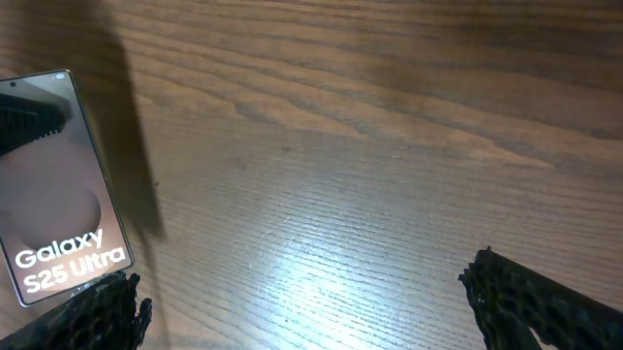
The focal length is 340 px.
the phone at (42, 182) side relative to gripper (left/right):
Left
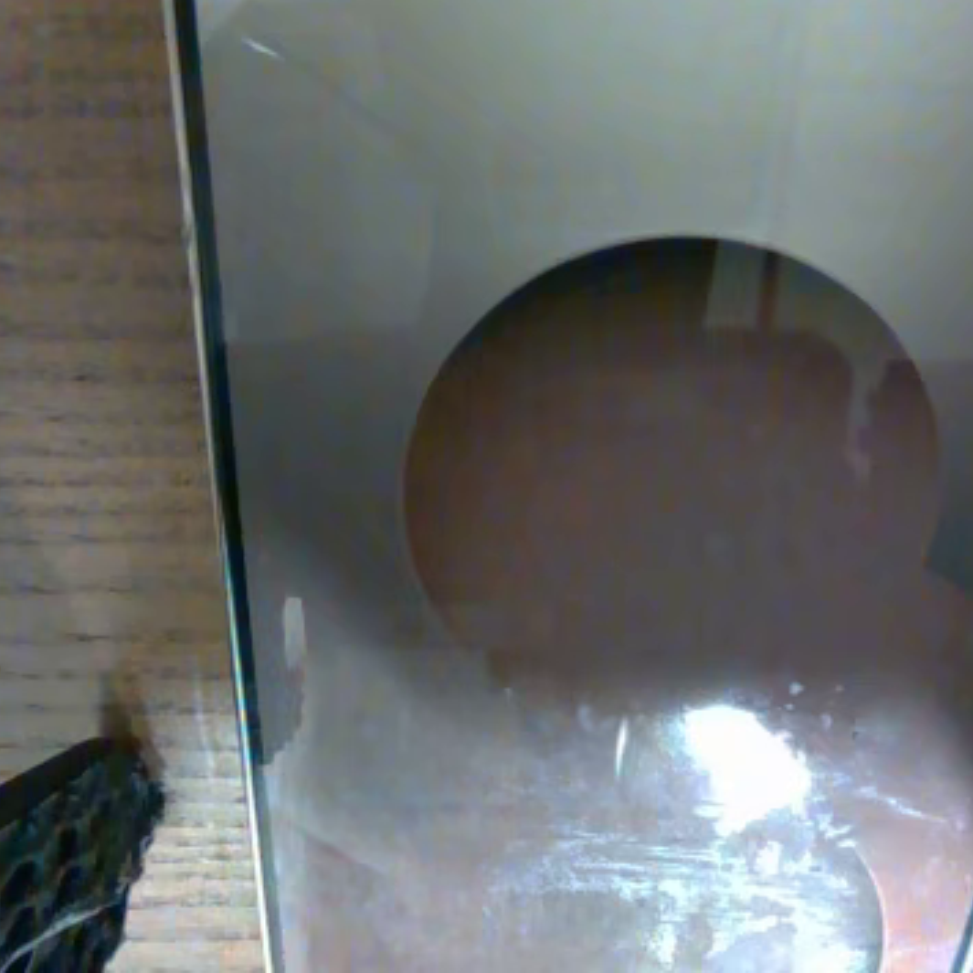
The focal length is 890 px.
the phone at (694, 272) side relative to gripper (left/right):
Right
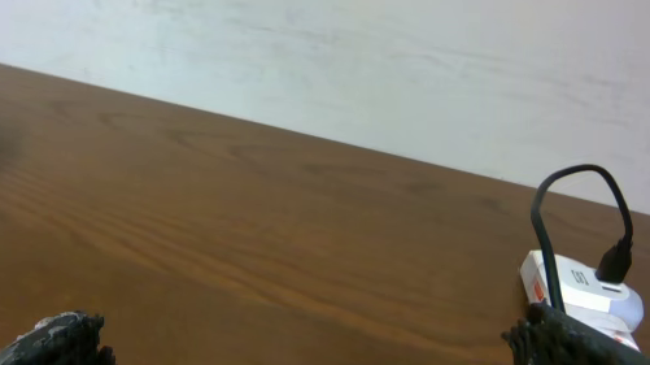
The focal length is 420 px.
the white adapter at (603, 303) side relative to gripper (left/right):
Right
